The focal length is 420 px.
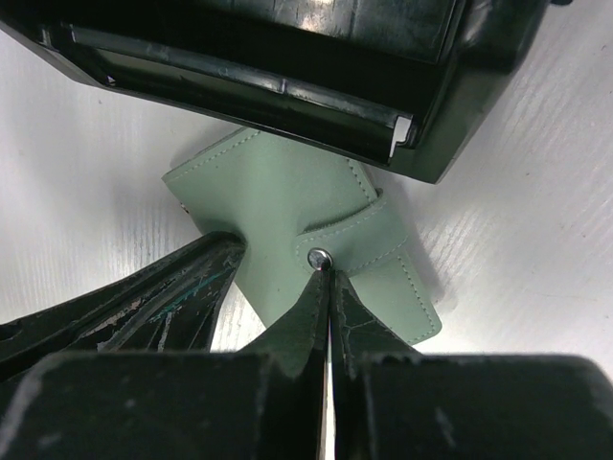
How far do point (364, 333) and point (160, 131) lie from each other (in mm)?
127

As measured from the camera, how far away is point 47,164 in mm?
203

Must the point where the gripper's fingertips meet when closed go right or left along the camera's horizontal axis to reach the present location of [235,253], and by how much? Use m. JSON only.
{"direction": "left", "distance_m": 0.036}

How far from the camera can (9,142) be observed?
20.4 cm

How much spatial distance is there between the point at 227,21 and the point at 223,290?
3.95 inches

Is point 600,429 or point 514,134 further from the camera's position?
point 514,134

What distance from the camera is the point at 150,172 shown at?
184 mm

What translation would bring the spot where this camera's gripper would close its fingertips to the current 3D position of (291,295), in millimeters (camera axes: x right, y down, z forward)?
(-14, 10, 23)

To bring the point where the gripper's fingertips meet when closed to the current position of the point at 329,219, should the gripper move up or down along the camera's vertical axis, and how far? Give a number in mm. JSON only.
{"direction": "up", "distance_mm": 21}

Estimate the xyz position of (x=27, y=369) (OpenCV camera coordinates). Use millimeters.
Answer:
(-87, 44, 135)

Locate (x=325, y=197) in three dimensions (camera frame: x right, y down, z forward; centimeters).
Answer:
(0.7, -1.1, 14.5)

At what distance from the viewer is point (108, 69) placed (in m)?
0.123

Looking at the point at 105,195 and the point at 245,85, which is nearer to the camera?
the point at 245,85

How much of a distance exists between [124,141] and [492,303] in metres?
0.167

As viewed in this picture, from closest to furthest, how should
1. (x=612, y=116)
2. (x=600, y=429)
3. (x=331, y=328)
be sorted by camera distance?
(x=600, y=429) → (x=331, y=328) → (x=612, y=116)

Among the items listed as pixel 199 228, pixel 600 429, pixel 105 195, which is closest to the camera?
pixel 600 429

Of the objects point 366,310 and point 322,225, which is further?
point 322,225

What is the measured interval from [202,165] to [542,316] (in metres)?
0.143

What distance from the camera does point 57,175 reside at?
0.671 feet

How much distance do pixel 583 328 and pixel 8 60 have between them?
257 millimetres

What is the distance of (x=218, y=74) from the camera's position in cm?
10.4

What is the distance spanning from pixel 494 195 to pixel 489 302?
0.153 ft

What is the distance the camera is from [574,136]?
0.122m

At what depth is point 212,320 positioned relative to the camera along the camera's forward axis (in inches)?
6.88

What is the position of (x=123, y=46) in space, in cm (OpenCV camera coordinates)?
(-4.6, -4.7, 10.8)

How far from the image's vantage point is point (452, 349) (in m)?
0.177

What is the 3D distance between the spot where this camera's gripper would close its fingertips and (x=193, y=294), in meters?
0.052
